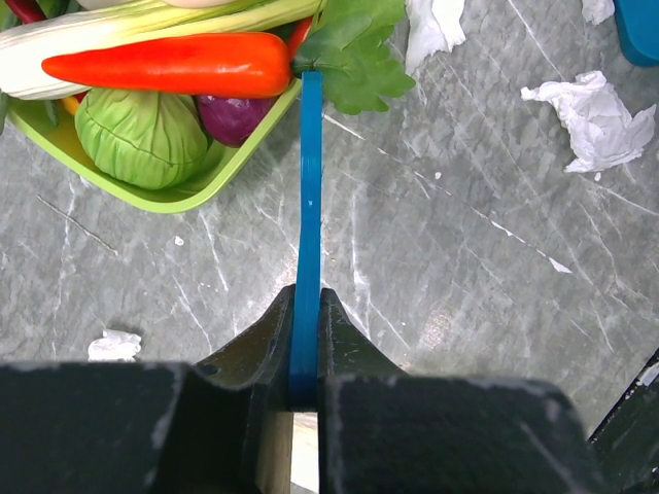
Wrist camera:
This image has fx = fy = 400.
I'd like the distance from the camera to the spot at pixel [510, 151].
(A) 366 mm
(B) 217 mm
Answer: (A)
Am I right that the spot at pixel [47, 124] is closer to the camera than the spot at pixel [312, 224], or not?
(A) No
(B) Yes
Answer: (A)
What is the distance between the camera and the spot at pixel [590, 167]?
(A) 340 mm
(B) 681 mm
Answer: (A)
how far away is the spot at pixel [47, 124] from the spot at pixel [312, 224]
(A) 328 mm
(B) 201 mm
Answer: (A)
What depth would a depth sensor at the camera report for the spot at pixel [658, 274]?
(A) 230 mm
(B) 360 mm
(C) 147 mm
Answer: (B)
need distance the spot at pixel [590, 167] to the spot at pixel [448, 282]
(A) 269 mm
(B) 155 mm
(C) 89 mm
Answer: (B)
